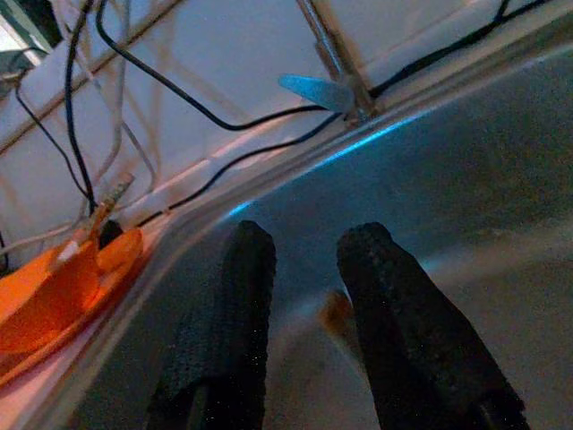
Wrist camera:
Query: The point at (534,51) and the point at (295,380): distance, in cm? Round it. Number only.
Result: 36
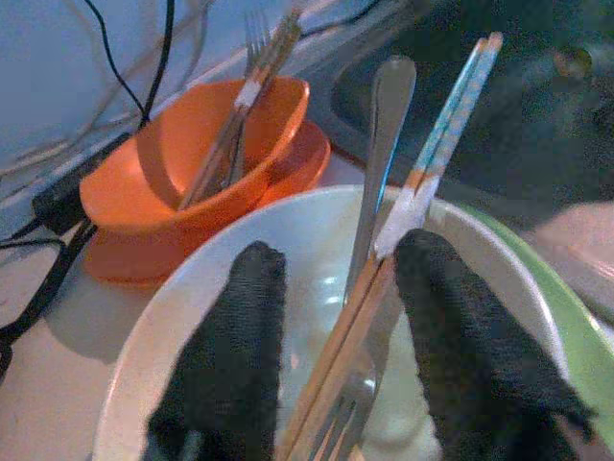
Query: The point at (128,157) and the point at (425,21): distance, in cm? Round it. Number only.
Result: 37
